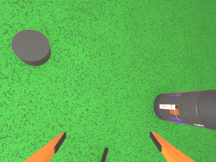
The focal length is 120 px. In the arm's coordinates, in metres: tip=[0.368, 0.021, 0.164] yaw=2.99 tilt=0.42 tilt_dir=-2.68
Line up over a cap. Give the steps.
Cap: at (31, 47)
Going straight down, the gripper lands at: (89, 121)
Gap right in the image: about -0.101 m
Gap up in the image: about 0.123 m
Image right, in the arm's axes = (cos(yaw), sin(yaw)) = (cos(2.99), sin(2.99)) = (-0.989, 0.151)
Image up, in the arm's axes = (-sin(yaw), cos(yaw)) = (-0.151, -0.989)
Move = gap right * image right + gap up * image up = -0.101 * (-0.989, 0.151) + 0.123 * (-0.151, -0.989) = (0.081, -0.137) m
Target = tip + move = (0.368, 0.021) + (0.081, -0.137) = (0.449, -0.116) m
Length of the move = sqrt(0.081^2 + (-0.137)^2) = 0.159 m
Lined up before moving (within 0.02 m)? 0.159 >= 0.02, so no
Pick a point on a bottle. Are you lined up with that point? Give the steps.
Bottle: at (188, 108)
Going straight down, the gripper lands at: (89, 121)
Gap right in the image: about 0.151 m
Gap up in the image: about 0.024 m
Image right, in the arm's axes = (cos(yaw), sin(yaw)) = (cos(2.99), sin(2.99)) = (-0.989, 0.151)
Image up, in the arm's axes = (-sin(yaw), cos(yaw)) = (-0.151, -0.989)
Move = gap right * image right + gap up * image up = 0.151 * (-0.989, 0.151) + 0.024 * (-0.151, -0.989) = (-0.153, -0.001) m
Target = tip + move = (0.368, 0.021) + (-0.153, -0.001) = (0.215, 0.020) m
Length of the move = sqrt((-0.153)^2 + (-0.001)^2) = 0.153 m
Lined up (within 0.02 m)? 0.153 >= 0.02, so no
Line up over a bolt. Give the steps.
Bolt: at (104, 154)
Going straight down, the gripper lands at: (89, 121)
Gap right in the image: about 0.027 m
Gap up in the image: about -0.061 m
Image right, in the arm's axes = (cos(yaw), sin(yaw)) = (cos(2.99), sin(2.99)) = (-0.989, 0.151)
Image up, in the arm's axes = (-sin(yaw), cos(yaw)) = (-0.151, -0.989)
Move = gap right * image right + gap up * image up = 0.027 * (-0.989, 0.151) + (-0.061) * (-0.151, -0.989) = (-0.017, 0.064) m
Target = tip + move = (0.368, 0.021) + (-0.017, 0.064) = (0.351, 0.085) m
Length of the move = sqrt((-0.017)^2 + 0.064^2) = 0.066 m
Lined up before moving (within 0.02 m)? 0.066 >= 0.02, so no
